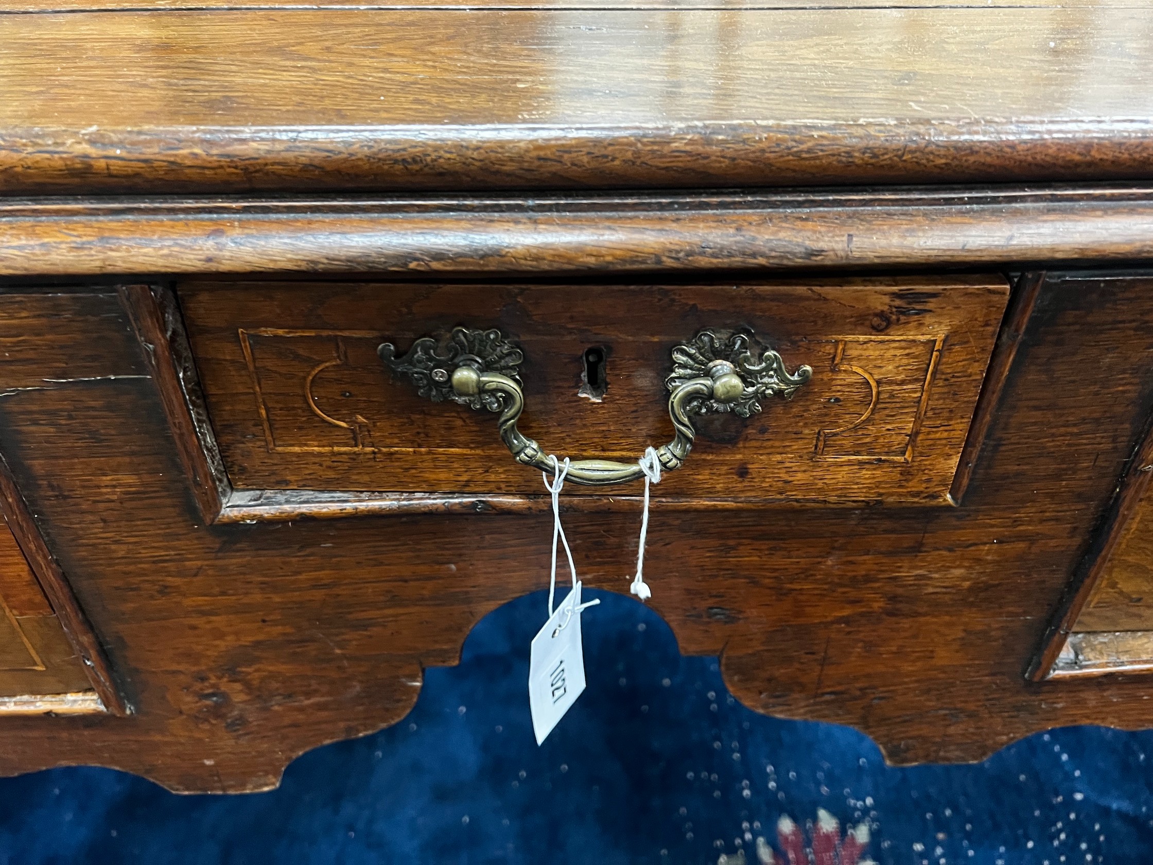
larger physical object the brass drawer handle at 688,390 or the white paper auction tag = The brass drawer handle.
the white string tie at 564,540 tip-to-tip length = 5.5 cm.
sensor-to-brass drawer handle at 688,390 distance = 34.7 cm.
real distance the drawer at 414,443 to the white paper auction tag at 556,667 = 10.0 cm.
